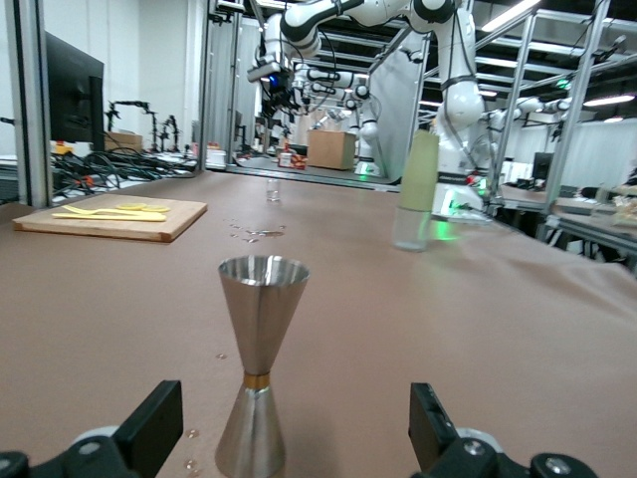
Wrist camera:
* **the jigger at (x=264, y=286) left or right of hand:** left
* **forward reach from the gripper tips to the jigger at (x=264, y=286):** 0.019 m
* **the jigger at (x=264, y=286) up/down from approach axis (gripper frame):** 0.041 m up
